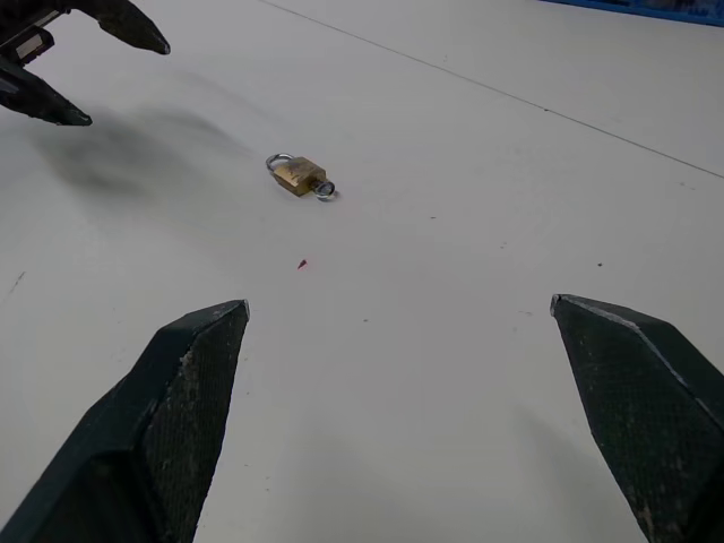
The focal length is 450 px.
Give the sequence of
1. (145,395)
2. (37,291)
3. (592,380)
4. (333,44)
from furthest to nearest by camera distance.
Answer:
(333,44)
(37,291)
(592,380)
(145,395)

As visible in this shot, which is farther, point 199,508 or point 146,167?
point 146,167

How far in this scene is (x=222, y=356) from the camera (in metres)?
0.086

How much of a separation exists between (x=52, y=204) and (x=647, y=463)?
308 millimetres

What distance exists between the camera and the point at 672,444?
0.064 metres

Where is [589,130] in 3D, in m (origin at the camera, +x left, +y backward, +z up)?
(-0.158, -0.299, 0.095)

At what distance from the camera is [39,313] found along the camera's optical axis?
210mm

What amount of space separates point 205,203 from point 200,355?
0.667ft

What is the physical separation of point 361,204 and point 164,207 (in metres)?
0.115

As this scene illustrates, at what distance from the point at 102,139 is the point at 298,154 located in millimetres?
143

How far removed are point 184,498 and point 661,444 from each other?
2.88 inches

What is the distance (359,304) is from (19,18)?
252mm

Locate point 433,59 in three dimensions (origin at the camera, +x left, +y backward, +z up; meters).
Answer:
(-0.067, -0.384, 0.183)

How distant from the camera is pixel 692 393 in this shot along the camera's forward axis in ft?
0.200

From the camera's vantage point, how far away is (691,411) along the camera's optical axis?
0.199 ft

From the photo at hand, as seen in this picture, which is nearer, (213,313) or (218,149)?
(213,313)

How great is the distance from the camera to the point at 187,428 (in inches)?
2.73

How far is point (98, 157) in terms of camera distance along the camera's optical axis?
11.73 inches

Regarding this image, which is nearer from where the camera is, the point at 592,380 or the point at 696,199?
the point at 592,380

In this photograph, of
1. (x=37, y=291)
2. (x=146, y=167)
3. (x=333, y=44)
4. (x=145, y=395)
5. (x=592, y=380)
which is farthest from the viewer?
(x=333, y=44)

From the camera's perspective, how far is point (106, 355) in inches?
7.54

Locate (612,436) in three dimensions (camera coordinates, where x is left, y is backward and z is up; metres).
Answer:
(-0.046, -0.079, -0.030)

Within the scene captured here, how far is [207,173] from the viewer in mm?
281
